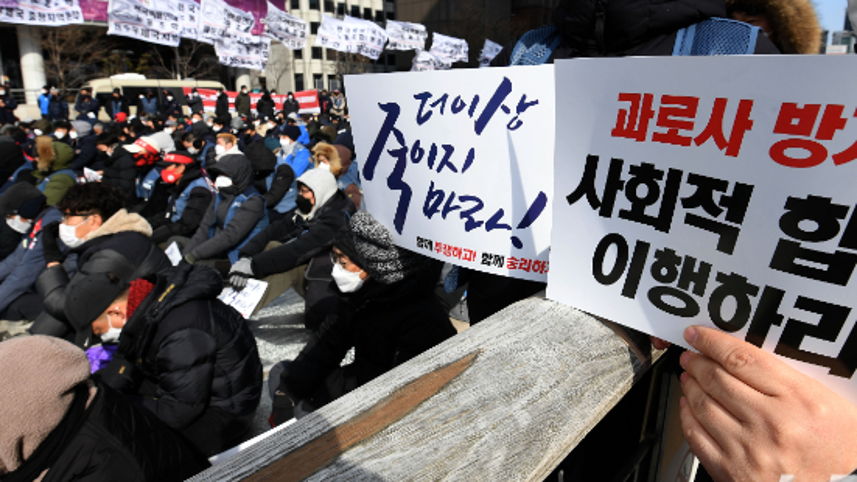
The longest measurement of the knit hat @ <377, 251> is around 0.7 ft.
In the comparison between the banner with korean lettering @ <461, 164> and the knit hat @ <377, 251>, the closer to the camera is the banner with korean lettering.
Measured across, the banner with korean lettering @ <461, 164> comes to 1.4 ft.
